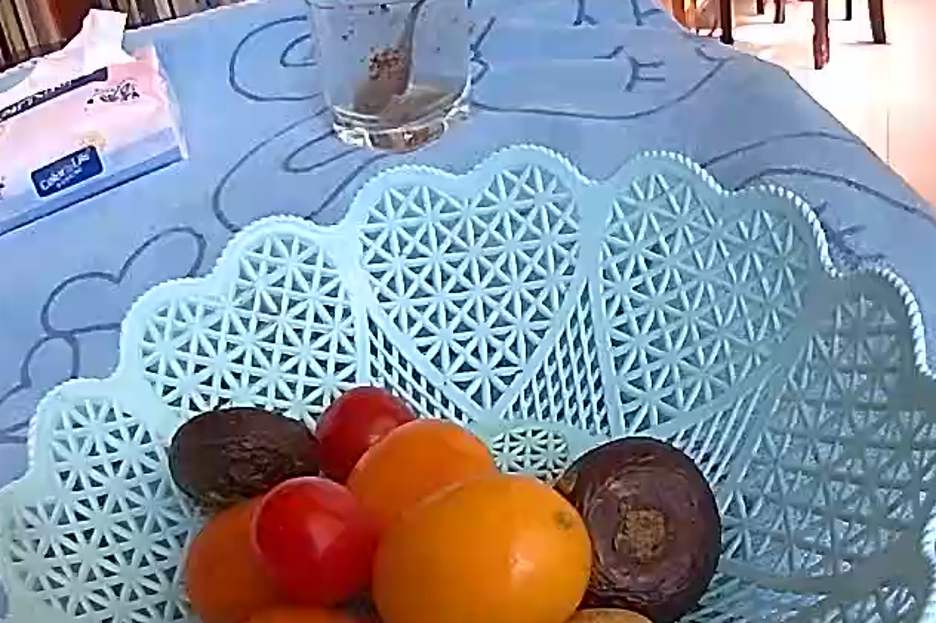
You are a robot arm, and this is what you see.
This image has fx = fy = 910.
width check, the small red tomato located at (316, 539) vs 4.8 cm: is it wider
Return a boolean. false
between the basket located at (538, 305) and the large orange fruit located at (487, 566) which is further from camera basket
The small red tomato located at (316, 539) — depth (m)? 0.173
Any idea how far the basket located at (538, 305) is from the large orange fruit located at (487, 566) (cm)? 11.2
